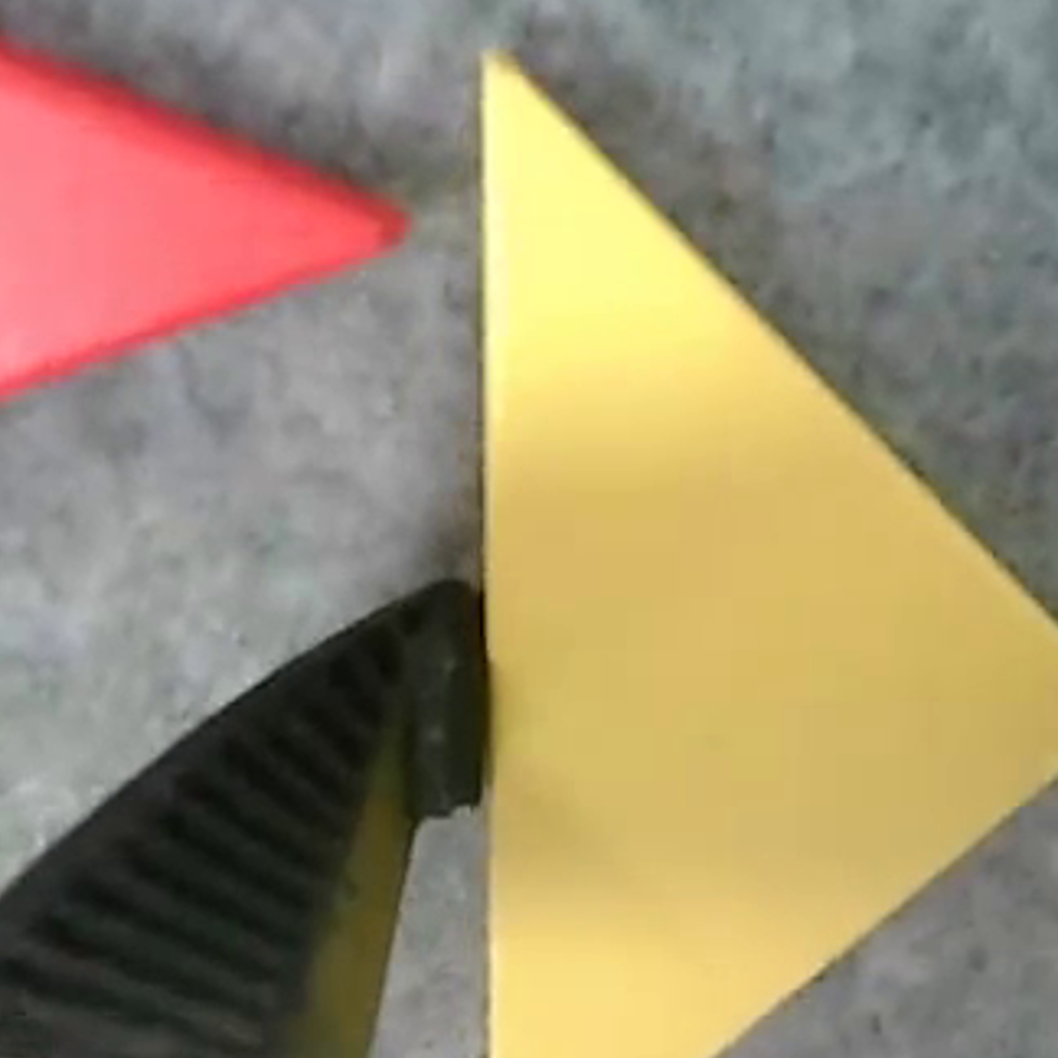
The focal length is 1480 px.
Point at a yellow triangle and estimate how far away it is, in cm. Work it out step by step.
Position in the image: (782, 690)
Endpoints: (490, 615), (1042, 611)
Apparent span = sqrt((1042 - 490)^2 + (615 - 611)^2) = 552 px
Real span ≈ 4.4 cm
Distance from the camera = focal length * real span / apparent span = 1480 * 4.4 / 552 = 11.8 cm
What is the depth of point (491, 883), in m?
0.119
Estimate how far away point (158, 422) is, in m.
0.114
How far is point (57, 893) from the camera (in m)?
0.087
